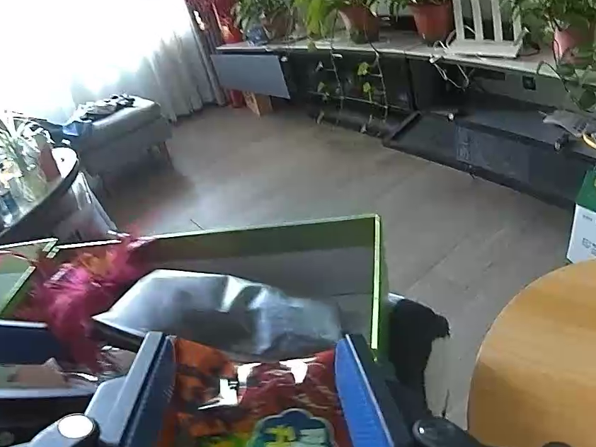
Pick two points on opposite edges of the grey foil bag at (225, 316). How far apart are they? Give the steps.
True span ≈ 13.6 cm
Endpoints: (113, 304), (343, 329)
Span in pixels = √((343 − 113)² + (329 − 304)²) = 231 px
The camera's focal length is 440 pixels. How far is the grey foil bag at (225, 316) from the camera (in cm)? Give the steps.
Depth = focal length × true span ÷ span in pixels = 440 × 13.6 ÷ 231 = 25.9 cm
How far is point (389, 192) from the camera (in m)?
1.382
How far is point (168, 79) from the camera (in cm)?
254.3
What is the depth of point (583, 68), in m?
0.792
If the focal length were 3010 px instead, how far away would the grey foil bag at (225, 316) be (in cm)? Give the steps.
Depth = focal length × true span ÷ span in pixels = 3010 × 13.6 ÷ 231 = 177.2 cm
